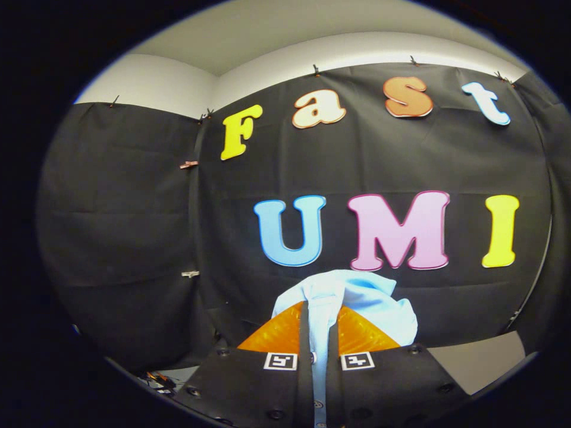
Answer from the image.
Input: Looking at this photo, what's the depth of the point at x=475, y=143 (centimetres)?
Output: approx. 40.9 cm
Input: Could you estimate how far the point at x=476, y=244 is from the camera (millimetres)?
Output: approx. 414 mm
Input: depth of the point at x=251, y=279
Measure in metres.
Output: approx. 0.897 m
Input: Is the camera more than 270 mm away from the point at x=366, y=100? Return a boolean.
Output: true
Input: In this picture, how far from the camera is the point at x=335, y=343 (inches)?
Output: approx. 3.1 in
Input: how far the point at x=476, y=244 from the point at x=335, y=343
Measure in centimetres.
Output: approx. 70.3 cm
